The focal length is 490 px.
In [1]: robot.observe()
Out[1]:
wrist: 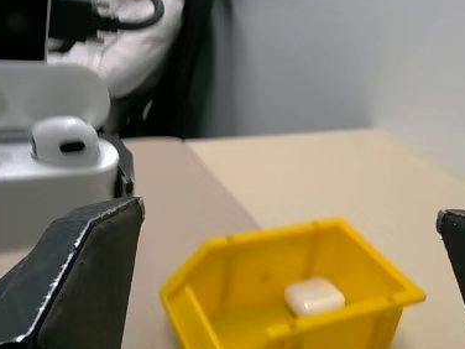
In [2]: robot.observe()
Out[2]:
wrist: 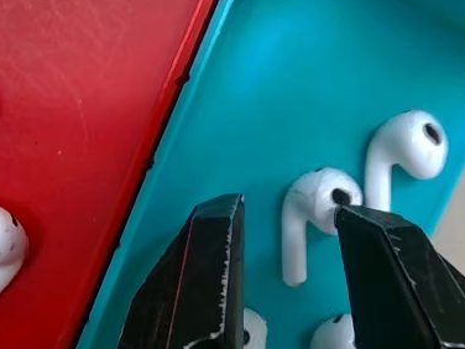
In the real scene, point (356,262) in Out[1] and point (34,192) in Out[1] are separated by 33.0 cm, point to point.
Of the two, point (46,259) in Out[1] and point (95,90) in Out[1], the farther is point (95,90) in Out[1].
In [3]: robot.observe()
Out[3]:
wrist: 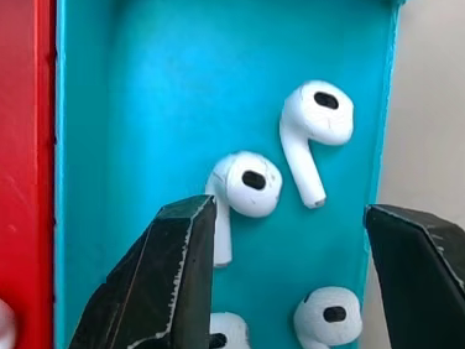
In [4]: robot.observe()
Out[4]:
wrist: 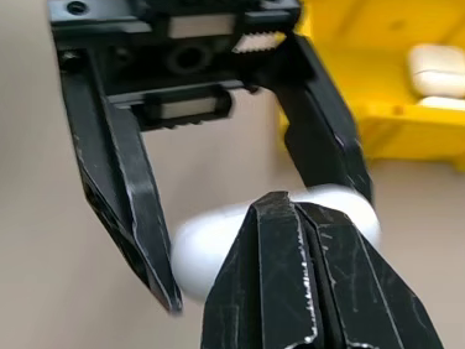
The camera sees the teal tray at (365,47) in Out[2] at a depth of 12.1 cm.
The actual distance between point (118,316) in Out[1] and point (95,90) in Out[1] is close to 13.3 cm.
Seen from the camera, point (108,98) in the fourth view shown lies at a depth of 13.9 cm.
